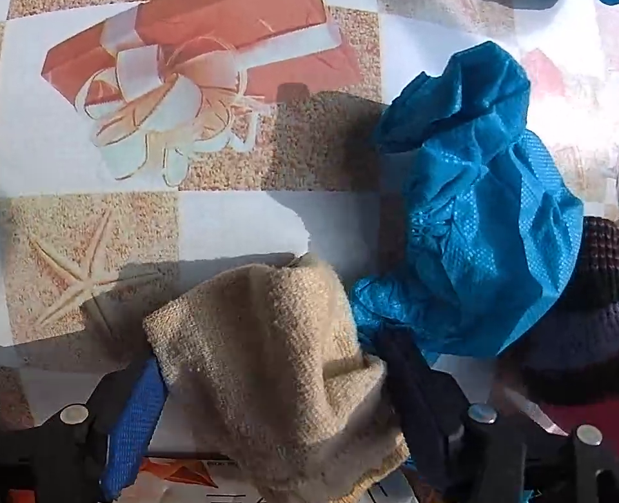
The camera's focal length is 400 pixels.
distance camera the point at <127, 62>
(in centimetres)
The depth is 10.2 cm.
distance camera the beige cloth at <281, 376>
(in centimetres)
The depth is 8.8 cm.
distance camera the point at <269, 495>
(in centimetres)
The depth is 9.4 cm.
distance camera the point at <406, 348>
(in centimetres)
The depth is 10.3 cm.
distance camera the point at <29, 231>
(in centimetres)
The depth is 10.5 cm.
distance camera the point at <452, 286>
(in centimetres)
The depth is 10.7 cm.
